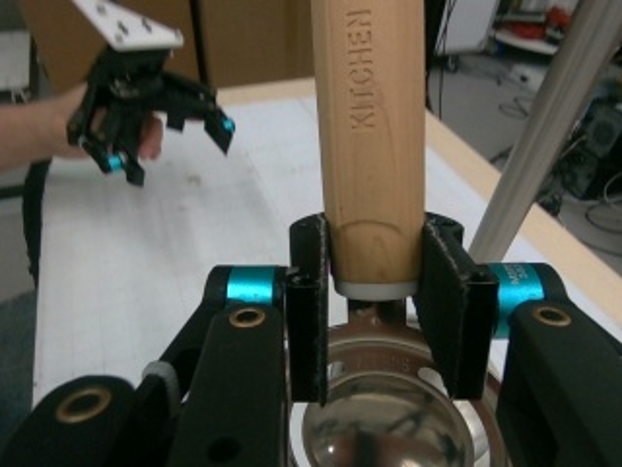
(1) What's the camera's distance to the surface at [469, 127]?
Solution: The depth is 2022 millimeters.
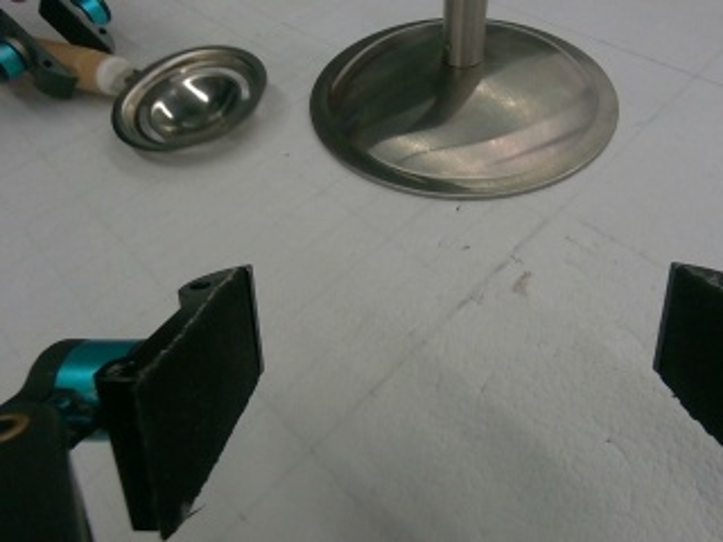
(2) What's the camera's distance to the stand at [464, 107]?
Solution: The depth is 217 millimeters.
